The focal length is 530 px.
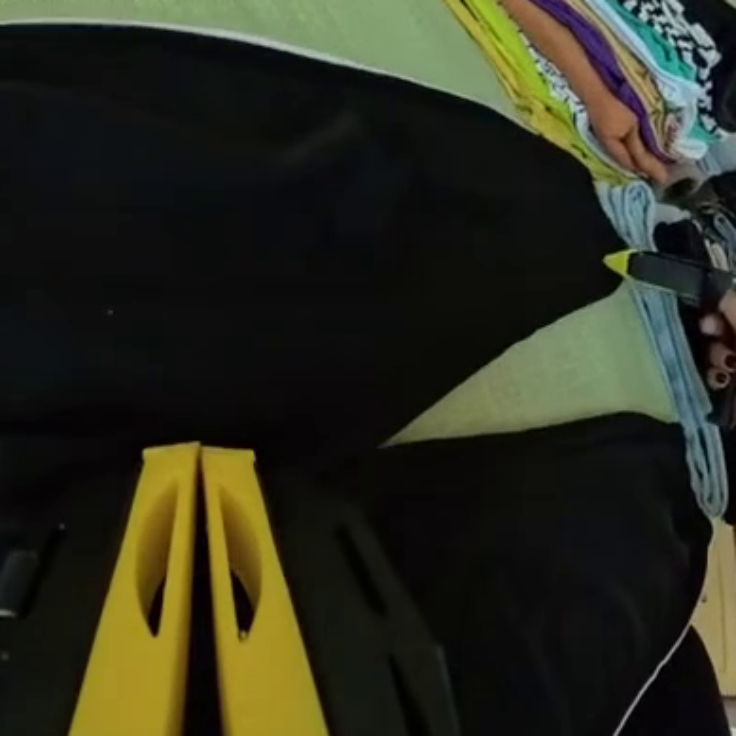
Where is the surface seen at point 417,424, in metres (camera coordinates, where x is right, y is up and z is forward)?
(0.029, -0.032, 0.312)

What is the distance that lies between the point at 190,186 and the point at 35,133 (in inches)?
3.03

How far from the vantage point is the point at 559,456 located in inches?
15.64

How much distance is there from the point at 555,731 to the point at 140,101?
45.4 centimetres

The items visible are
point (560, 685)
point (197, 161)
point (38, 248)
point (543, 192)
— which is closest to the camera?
point (38, 248)

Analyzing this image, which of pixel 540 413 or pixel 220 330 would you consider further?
pixel 540 413

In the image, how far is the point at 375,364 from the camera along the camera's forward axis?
0.949ft

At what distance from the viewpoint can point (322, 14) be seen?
428 millimetres

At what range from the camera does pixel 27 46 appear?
207mm

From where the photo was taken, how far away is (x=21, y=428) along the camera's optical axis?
16.0cm

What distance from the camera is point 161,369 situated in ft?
0.674

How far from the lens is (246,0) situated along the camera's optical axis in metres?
0.367

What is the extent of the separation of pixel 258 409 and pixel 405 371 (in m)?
0.104

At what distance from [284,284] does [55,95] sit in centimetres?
14.6

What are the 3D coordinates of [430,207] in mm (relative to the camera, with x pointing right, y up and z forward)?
(47, 112, 379)

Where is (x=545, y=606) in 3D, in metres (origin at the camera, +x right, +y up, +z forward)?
(0.126, -0.149, 0.330)

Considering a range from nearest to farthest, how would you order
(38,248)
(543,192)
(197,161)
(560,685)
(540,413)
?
(38,248) < (197,161) < (560,685) < (540,413) < (543,192)

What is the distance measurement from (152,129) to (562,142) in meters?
0.561

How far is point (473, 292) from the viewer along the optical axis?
381 millimetres

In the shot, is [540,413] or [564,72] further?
[564,72]

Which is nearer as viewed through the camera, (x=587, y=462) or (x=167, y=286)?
(x=167, y=286)

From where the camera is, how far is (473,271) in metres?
0.389

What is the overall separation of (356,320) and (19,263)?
0.169 metres
